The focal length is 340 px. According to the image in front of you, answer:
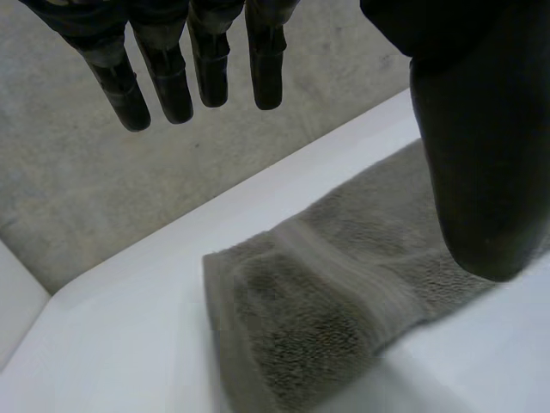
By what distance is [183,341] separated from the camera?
0.946 ft

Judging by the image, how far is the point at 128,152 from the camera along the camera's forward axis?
58.5 centimetres

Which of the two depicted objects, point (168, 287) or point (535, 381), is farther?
point (168, 287)

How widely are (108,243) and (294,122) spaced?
16.32 inches

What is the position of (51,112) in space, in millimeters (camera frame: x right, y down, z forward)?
(-359, -156, 536)

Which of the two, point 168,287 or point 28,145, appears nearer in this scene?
point 168,287

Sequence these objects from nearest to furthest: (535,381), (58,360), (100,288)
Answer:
(535,381), (58,360), (100,288)

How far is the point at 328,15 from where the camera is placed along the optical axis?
63.4 centimetres

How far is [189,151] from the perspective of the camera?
61.6cm

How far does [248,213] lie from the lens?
1.580 feet

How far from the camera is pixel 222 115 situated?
61.8 centimetres

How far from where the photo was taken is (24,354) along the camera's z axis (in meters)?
0.414

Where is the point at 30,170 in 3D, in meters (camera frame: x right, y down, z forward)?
(-0.401, -0.063, 0.546)

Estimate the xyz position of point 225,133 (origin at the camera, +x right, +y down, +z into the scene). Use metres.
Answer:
(-0.093, -0.141, 0.628)

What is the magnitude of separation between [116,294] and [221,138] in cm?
32.7

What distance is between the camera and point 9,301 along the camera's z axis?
0.481m

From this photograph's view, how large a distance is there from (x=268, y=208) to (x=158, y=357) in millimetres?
238

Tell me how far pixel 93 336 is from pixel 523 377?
38.4 cm

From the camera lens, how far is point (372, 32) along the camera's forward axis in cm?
66.9

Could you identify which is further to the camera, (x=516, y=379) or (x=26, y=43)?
(x=26, y=43)

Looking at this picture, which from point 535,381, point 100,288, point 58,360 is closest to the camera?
point 535,381

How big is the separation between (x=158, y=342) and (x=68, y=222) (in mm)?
391

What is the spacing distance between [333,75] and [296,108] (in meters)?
0.101
